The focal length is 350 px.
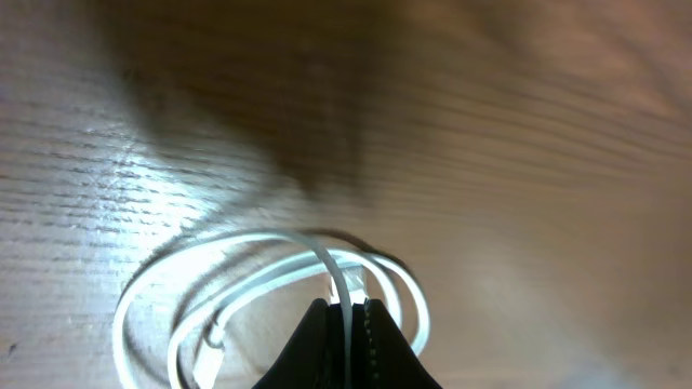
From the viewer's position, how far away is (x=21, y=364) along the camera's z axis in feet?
0.363

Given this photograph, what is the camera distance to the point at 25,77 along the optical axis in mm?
76

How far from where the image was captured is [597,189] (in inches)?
6.21

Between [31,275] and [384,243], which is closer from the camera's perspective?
[31,275]

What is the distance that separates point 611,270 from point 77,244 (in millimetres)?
250

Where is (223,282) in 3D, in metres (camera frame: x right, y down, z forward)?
(-0.043, 0.030, 0.119)

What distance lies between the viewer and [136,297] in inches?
4.38

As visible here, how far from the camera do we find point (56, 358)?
0.113 meters

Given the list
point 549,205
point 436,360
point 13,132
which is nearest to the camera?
point 13,132

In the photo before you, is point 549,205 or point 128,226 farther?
point 549,205

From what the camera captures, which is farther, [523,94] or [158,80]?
[523,94]

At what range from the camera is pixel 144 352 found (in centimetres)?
12.4

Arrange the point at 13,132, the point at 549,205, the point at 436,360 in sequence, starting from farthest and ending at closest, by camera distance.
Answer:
1. the point at 436,360
2. the point at 549,205
3. the point at 13,132

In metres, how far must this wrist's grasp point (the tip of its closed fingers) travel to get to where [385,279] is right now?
0.050

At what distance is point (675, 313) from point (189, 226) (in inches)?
13.47

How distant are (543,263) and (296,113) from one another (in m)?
0.146

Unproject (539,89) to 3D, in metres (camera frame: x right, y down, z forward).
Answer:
(0.065, -0.036, 0.120)

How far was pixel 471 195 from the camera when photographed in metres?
0.135

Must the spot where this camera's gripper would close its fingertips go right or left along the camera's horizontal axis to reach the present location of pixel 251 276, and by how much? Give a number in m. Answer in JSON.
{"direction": "left", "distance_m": 0.033}

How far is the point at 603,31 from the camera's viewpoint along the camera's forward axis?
117 millimetres

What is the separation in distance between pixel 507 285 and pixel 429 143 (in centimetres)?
9.9

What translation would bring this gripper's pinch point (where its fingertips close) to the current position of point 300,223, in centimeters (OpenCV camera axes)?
(-1.5, -2.4, 2.2)

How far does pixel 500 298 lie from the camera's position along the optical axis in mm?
177

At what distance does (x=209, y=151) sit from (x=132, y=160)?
19 mm

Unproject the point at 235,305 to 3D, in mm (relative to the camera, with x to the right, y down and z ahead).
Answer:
(-41, 40, 125)

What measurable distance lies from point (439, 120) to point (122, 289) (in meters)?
0.113

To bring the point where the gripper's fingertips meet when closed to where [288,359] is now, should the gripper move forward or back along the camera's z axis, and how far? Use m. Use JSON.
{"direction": "back", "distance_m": 0.032}
